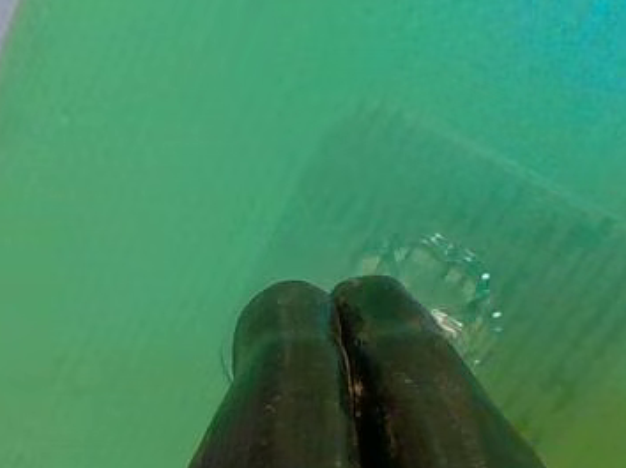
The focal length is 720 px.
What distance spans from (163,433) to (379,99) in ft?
0.249

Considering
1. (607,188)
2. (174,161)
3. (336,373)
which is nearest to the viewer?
(336,373)

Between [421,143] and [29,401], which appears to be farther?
[29,401]

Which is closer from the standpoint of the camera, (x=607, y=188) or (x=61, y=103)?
(x=607, y=188)

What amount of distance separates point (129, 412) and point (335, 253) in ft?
0.179

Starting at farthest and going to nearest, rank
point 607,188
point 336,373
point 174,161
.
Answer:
point 174,161
point 607,188
point 336,373

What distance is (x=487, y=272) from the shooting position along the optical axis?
0.117 m

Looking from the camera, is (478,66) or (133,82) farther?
(133,82)

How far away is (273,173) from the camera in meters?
0.128

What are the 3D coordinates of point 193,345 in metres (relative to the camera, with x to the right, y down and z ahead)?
(-0.023, 0.021, 0.135)

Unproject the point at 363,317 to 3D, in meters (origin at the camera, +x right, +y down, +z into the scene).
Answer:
(0.007, 0.011, 0.094)

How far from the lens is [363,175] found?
0.403 feet

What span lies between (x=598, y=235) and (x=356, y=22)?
0.171ft

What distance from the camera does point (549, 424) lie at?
0.115m

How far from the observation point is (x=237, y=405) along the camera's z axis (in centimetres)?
7.0

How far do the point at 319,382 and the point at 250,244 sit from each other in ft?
0.204

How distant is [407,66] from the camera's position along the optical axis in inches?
4.70

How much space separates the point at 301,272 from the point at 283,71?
0.116 feet

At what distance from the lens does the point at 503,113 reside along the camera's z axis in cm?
11.5

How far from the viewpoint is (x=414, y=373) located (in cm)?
7.3

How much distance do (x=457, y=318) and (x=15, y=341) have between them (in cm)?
9.4

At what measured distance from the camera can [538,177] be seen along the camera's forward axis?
114 millimetres

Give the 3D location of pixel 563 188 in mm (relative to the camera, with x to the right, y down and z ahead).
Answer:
(38, -7, 112)
